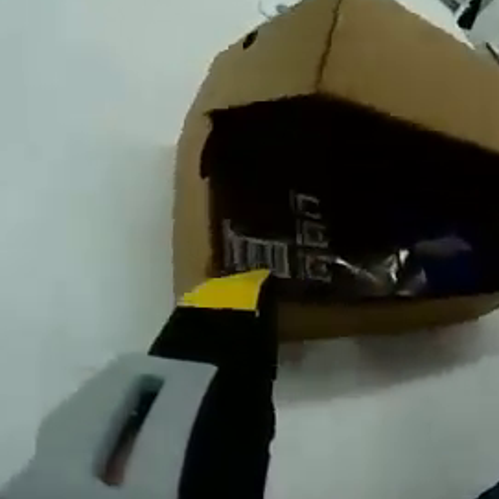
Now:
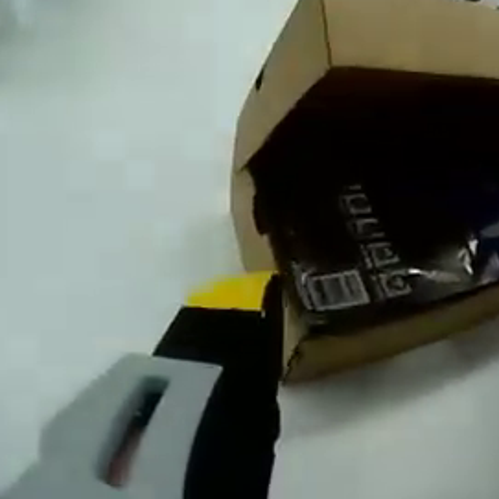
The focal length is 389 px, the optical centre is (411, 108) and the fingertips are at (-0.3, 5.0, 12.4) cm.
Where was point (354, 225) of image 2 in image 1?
[295, 199]
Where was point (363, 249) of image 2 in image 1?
[298, 225]
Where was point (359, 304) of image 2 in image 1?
[279, 277]
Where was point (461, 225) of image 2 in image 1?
[398, 234]
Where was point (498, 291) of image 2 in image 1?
[415, 307]
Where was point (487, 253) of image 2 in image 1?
[414, 266]
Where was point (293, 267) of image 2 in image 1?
[224, 223]
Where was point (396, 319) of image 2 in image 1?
[311, 304]
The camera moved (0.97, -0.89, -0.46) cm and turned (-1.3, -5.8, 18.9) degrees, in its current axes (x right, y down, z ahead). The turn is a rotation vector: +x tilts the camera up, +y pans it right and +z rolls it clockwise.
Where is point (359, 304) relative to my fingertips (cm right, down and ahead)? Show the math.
In image 1: (279, 277)
Lens distortion: too large to triangulate
Depth ~ 19.4 cm
Right of the camera ~ -2.8 cm
Down from the camera ~ 10.9 cm
Offset = (right, down, depth) - fingertips = (-2.8, 10.9, 19.4) - (-0.3, 5.0, 12.4) = (-2.5, 5.9, 7.0) cm
Between the fingers? no
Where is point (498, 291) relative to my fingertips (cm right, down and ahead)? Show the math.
In image 1: (415, 307)
Lens distortion: too large to triangulate
Depth ~ 23.7 cm
Right of the camera ~ 5.8 cm
Down from the camera ~ 12.4 cm
Offset = (right, down, depth) - fingertips = (5.8, 12.4, 23.7) - (-0.3, 5.0, 12.4) = (6.1, 7.4, 11.3) cm
Between the fingers? no
